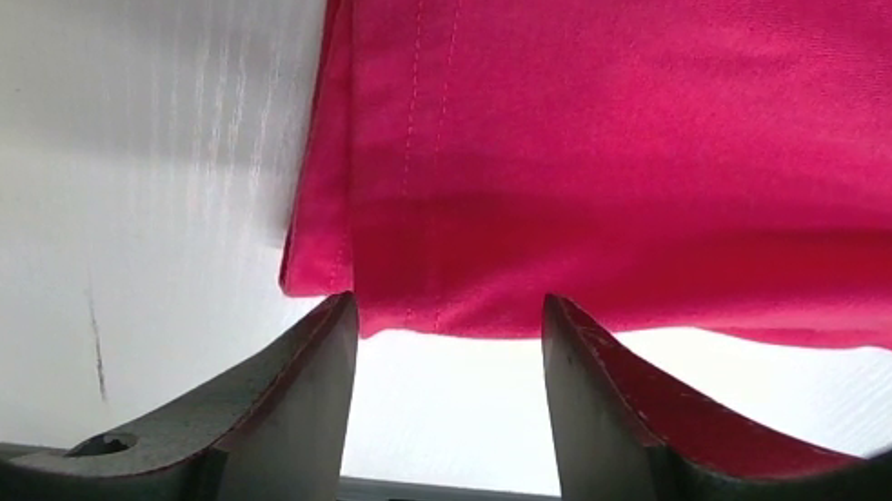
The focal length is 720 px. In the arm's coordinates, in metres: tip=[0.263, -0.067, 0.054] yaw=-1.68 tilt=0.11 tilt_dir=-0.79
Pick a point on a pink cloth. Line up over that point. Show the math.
Pink cloth: at (678, 55)
Going straight down, the gripper lands at: (444, 263)
Offset right in the picture ≈ 0.046 m
Offset up in the picture ≈ 0.044 m
Picture right, in the arm's axes = (cos(yaw), sin(yaw)) = (cos(-1.68), sin(-1.68)) = (-0.109, -0.994)
Picture up, in the arm's axes = (-sin(yaw), cos(yaw)) = (0.994, -0.109)
Move = offset right × picture right + offset up × picture up = 0.046 × (-0.109, -0.994) + 0.044 × (0.994, -0.109) = (0.039, -0.051) m
Goal = tip + move = (0.263, -0.067) + (0.039, -0.051) = (0.302, -0.118) m
Length of the move = √(0.039² + (-0.051)²) = 0.064 m
Lined up already (within 0.02 m)? 0.064 ≥ 0.02, so no
